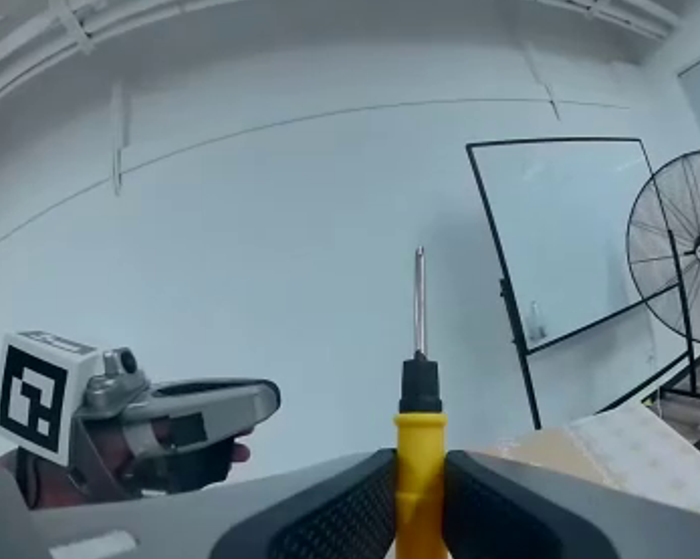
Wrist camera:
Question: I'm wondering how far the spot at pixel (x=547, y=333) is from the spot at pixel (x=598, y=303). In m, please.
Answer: 0.35 meters

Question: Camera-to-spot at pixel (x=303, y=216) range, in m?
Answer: 1.38 meters

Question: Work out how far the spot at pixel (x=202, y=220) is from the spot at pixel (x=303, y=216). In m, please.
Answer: 0.46 meters

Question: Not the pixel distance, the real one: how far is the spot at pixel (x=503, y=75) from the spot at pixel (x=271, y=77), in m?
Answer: 1.31 meters

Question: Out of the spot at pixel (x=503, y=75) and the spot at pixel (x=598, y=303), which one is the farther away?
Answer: The spot at pixel (x=503, y=75)

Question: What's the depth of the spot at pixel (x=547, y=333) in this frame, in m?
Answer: 0.97 meters

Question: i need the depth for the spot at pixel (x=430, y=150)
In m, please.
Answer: 1.42 meters

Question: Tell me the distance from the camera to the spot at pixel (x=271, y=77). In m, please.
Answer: 1.48 meters

